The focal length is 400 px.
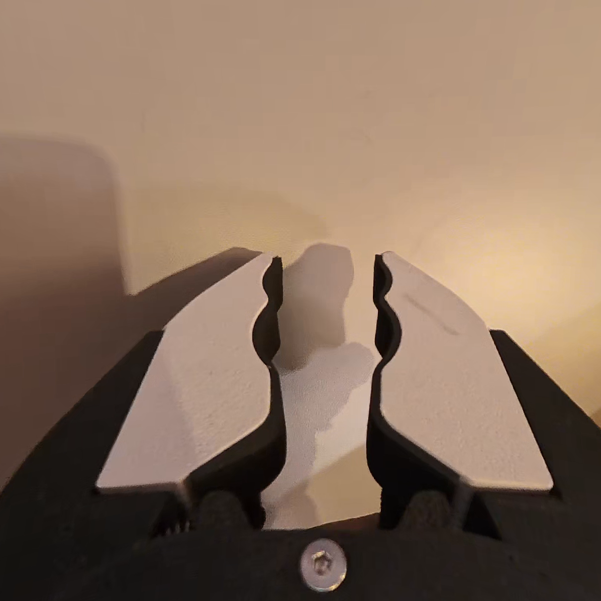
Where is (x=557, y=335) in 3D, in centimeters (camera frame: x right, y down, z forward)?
(13.5, 1.8, 20.3)

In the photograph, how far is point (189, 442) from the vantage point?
7.2 centimetres

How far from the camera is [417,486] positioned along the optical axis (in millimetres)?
69

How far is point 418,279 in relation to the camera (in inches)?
4.33

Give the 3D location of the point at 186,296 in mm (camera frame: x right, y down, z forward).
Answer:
(-40, -2, 147)

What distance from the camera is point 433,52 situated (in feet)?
0.548

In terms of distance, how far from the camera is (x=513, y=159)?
18.4 cm

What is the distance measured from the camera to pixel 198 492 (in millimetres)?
66

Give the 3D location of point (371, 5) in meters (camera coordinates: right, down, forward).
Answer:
(0.029, -0.119, 0.157)

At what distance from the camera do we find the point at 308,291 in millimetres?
161

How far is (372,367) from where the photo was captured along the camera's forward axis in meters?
0.172

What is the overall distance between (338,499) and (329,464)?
1.6 cm

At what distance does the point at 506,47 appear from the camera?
0.582 ft
